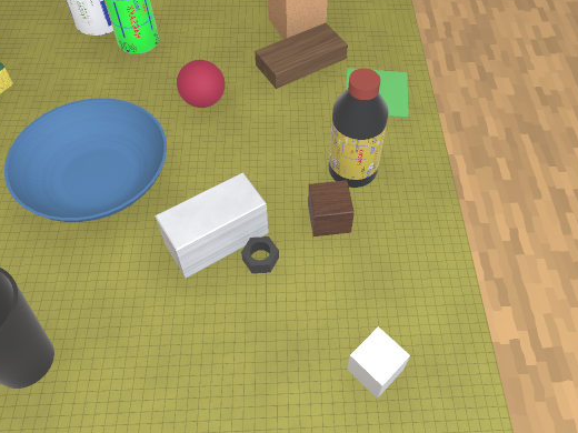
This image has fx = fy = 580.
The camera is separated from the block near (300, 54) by 720 millimeters.
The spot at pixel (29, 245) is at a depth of 605 millimeters.
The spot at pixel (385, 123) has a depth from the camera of 570 millimeters.
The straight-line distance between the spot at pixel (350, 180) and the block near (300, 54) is 195 millimeters.
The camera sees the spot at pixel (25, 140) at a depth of 636 millimeters.
